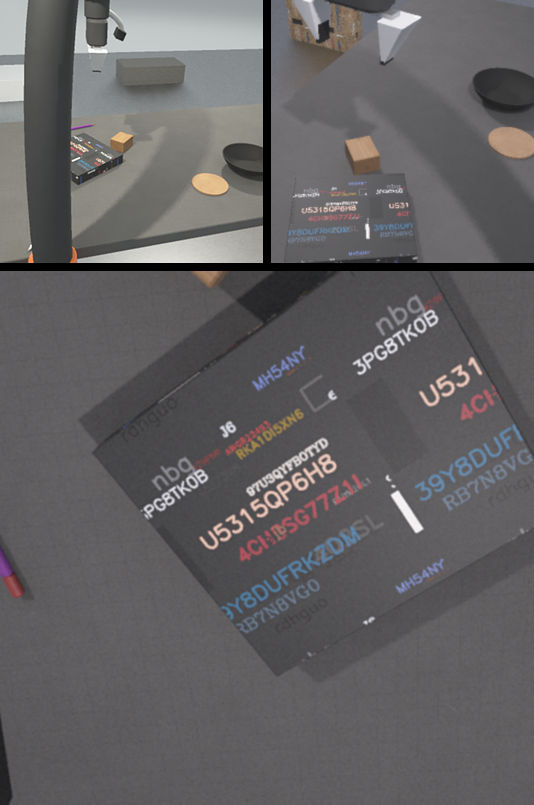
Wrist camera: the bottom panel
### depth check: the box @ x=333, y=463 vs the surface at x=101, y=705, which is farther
The surface at x=101, y=705 is the farther one.

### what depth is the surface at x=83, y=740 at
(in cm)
I'd estimate 43.3 cm.

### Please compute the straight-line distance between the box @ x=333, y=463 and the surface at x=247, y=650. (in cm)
Looks like 14.0 cm.

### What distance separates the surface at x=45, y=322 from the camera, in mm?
Maybe 331 mm.

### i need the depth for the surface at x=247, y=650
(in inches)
That's 15.9 in.

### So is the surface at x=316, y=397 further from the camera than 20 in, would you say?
No

